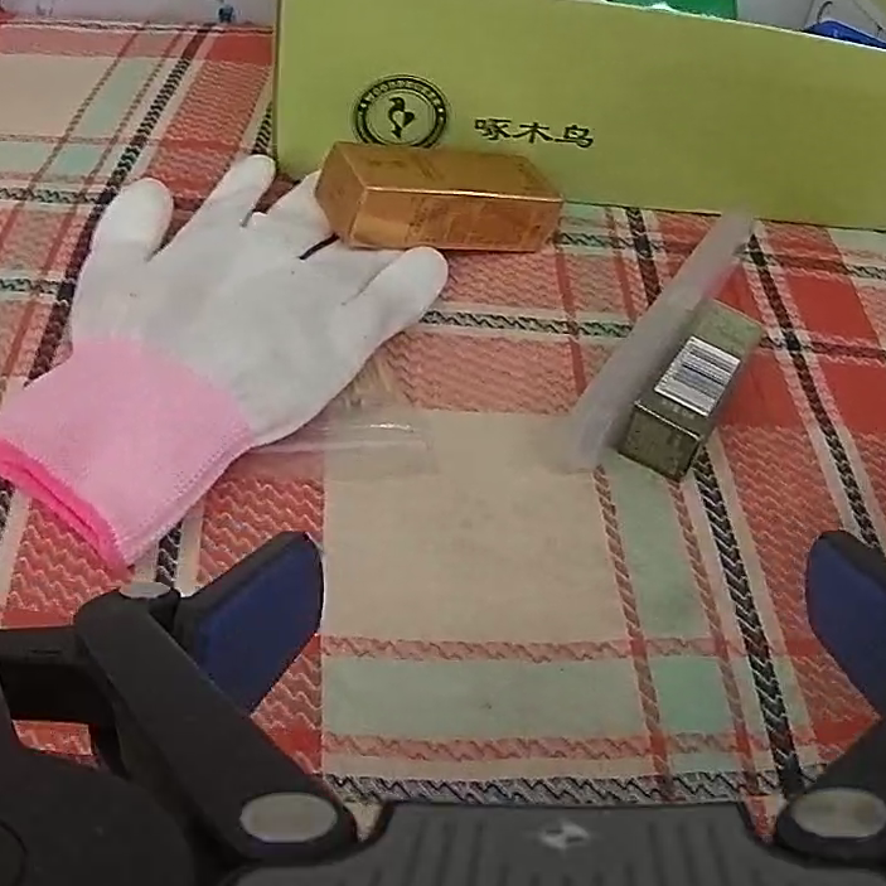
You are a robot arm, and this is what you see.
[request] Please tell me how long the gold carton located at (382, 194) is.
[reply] 8.7 centimetres
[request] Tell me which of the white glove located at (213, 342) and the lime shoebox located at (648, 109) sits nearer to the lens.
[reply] the white glove
